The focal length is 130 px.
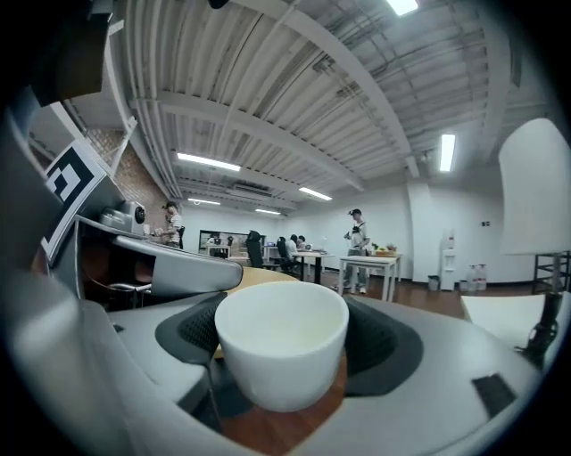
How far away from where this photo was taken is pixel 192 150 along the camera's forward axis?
2432 mm

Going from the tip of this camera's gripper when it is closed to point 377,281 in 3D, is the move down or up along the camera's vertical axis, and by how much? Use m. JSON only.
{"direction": "down", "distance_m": 1.331}

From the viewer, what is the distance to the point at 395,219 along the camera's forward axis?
113.19 inches

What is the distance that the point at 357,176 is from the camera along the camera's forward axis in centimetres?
337.9

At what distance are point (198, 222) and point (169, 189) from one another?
5.330 feet

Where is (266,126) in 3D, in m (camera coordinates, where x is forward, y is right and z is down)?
(1.850, -0.293, -1.604)

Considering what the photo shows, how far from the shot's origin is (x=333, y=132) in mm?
2011

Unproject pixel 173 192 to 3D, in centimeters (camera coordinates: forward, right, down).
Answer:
(362.6, -366.4, -112.8)

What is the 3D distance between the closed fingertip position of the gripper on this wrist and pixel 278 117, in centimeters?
245.8

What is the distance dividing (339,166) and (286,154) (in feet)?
4.158

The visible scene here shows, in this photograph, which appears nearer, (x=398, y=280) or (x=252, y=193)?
(x=398, y=280)

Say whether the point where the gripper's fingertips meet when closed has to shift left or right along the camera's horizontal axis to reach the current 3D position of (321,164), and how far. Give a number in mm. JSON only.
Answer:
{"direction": "right", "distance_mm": 776}

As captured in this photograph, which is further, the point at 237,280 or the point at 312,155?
the point at 312,155

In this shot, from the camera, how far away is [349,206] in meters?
3.994

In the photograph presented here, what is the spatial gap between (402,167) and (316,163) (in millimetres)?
2349

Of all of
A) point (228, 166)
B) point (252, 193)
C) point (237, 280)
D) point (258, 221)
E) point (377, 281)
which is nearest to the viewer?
point (237, 280)

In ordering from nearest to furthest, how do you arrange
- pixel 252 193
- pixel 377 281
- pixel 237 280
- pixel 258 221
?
pixel 237 280, pixel 377 281, pixel 252 193, pixel 258 221

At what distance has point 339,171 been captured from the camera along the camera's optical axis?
2.883 meters

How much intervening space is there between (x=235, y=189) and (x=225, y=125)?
8.217 ft

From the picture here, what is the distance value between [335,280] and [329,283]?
0.378m

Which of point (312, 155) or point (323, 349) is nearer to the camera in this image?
point (323, 349)

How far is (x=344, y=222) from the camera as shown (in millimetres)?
4091

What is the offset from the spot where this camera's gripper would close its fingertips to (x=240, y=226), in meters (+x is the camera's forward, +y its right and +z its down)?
(5.213, -1.792, -0.063)

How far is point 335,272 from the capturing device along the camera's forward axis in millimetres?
3993

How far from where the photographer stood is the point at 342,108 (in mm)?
1493

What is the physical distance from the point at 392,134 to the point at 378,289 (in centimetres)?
303.2

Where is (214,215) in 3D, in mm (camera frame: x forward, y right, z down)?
(4876, -2723, -426)
